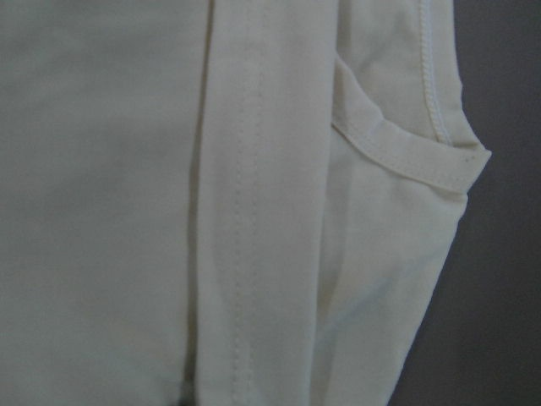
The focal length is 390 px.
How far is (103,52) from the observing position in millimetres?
129

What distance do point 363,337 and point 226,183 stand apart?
0.259 feet

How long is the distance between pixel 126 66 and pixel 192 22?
0.091 ft

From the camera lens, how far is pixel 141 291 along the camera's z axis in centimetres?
13.0

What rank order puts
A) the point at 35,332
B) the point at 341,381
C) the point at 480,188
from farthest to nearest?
the point at 480,188, the point at 341,381, the point at 35,332

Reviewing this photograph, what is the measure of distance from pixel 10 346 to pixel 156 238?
5.4cm

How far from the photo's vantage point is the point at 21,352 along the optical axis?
4.72 inches

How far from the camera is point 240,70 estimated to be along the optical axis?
140 mm

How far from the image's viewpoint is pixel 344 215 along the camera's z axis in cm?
15.2

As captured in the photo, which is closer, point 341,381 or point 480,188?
point 341,381

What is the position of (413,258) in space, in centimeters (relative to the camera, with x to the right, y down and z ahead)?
(5.7, 2.3, 15.6)

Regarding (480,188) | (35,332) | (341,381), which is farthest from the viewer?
(480,188)

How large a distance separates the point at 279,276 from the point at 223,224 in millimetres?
28

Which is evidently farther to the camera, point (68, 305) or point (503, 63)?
point (503, 63)

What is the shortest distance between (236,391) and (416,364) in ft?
0.255

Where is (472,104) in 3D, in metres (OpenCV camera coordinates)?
(0.088, -0.043, 0.171)

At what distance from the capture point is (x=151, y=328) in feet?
0.426

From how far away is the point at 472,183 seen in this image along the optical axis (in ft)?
0.560

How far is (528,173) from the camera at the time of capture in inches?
7.01

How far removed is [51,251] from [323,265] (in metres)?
0.093

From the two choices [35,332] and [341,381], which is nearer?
[35,332]

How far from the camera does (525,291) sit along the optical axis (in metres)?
0.177

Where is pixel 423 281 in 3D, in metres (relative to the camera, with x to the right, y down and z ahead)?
(0.061, 0.032, 0.157)
